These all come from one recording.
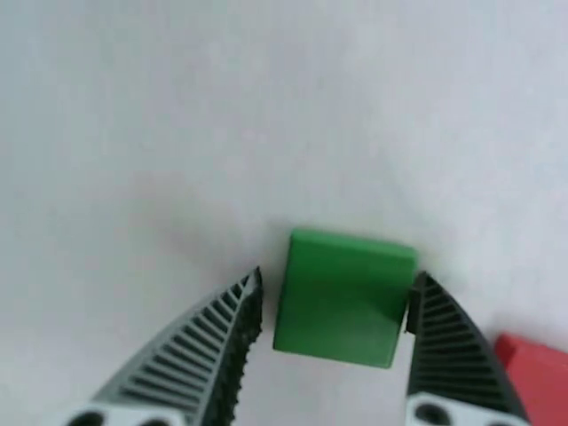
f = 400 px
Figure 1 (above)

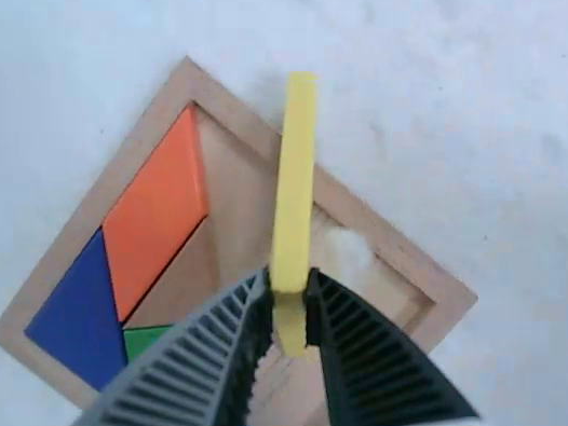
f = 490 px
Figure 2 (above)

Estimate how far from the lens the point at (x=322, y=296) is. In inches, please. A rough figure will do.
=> 5
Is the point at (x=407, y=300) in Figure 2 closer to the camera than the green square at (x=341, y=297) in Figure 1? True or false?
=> false
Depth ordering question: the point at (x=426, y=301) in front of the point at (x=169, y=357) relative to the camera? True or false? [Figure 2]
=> false
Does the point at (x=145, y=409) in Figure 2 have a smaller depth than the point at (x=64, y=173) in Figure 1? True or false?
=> true
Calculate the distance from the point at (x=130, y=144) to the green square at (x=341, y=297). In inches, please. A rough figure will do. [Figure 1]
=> 3
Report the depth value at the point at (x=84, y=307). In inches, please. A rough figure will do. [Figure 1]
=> 5
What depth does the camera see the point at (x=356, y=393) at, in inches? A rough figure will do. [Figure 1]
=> 6
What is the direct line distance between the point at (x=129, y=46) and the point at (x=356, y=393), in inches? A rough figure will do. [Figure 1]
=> 5
